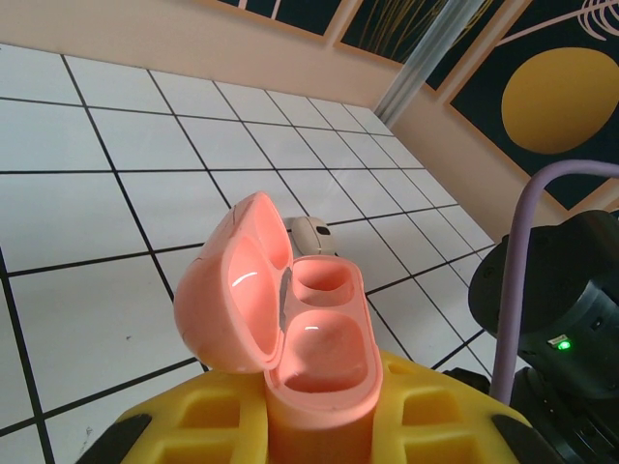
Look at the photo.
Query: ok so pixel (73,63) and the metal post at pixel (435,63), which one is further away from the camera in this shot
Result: The metal post at pixel (435,63)
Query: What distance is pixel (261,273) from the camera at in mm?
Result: 77 millimetres
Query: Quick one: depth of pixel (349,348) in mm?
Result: 75 millimetres
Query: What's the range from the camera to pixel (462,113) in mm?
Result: 773 millimetres
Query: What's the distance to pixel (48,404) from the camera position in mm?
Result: 219 millimetres
